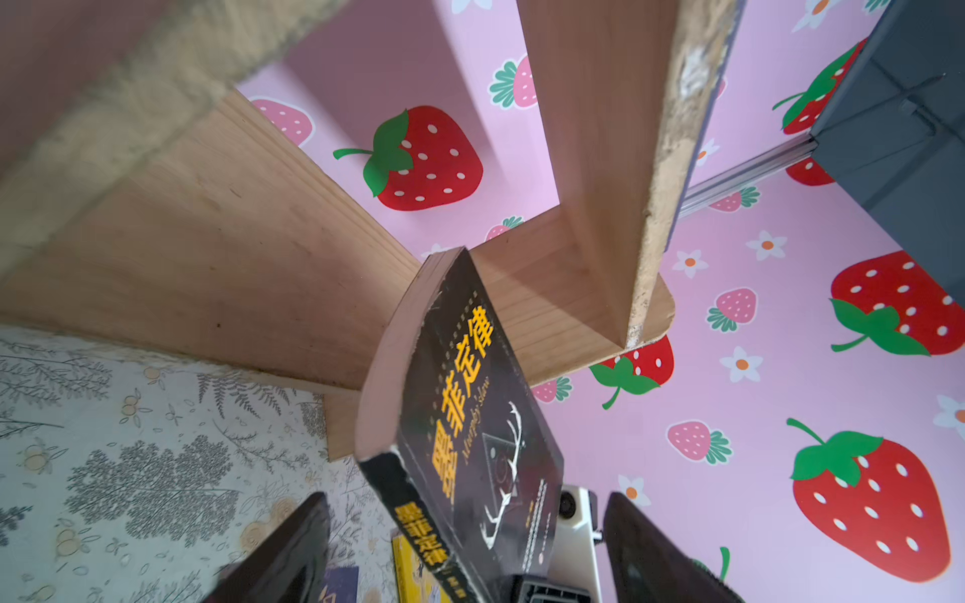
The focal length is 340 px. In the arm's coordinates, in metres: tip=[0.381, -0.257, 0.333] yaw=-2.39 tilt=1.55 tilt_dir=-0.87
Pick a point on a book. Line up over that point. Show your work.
Book: pixel (457, 450)
Where the gripper would land: below the picture
Gap right in the picture ≈ 0.032 m
Gap up in the picture ≈ 0.051 m
Picture right, in the arm's axes = (cos(yaw), sin(yaw)) = (cos(-2.39), sin(-2.39)) = (-0.731, -0.683)
Picture up, in the arm's axes = (-sin(yaw), cos(yaw)) = (0.683, -0.731)
Move = gap right * picture right + gap up * picture up = 0.032 * (-0.731, -0.683) + 0.051 * (0.683, -0.731) = (0.011, -0.059) m
Goal = tip + move = (0.381, -0.257) + (0.011, -0.059) = (0.392, -0.316) m
Length of the move = sqrt(0.011^2 + (-0.059)^2) = 0.060 m
Lined up before the move (within 0.02 m)? 0.060 >= 0.02, so no
